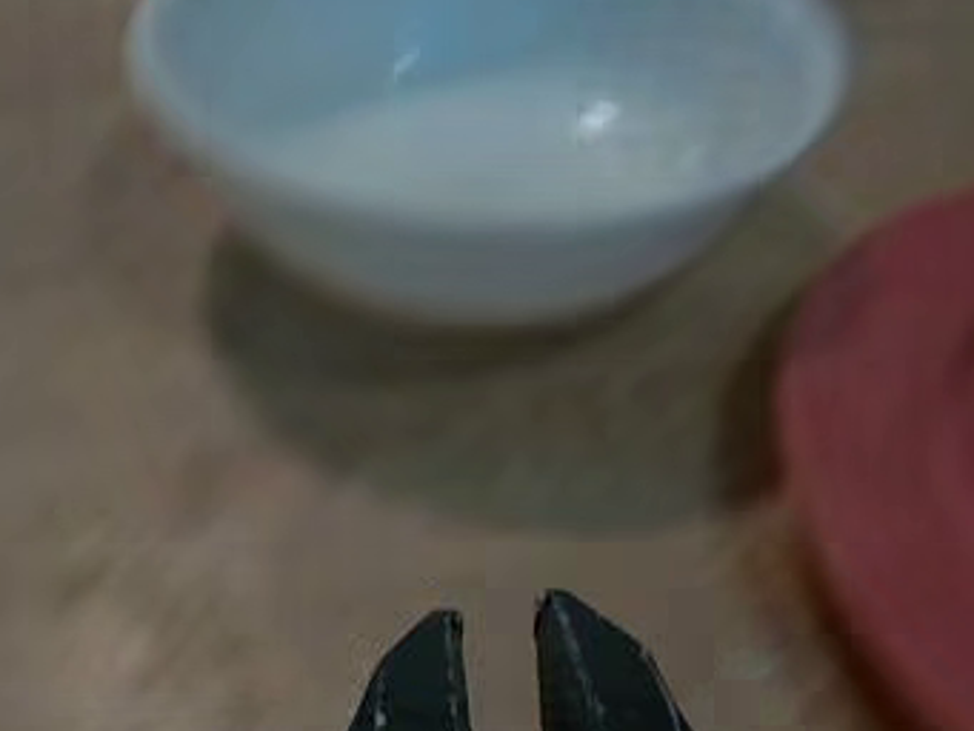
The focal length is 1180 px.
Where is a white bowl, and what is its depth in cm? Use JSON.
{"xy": [487, 104], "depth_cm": 30.3}
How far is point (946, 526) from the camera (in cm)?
20.7
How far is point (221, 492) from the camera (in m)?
0.22
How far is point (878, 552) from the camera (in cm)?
19.8
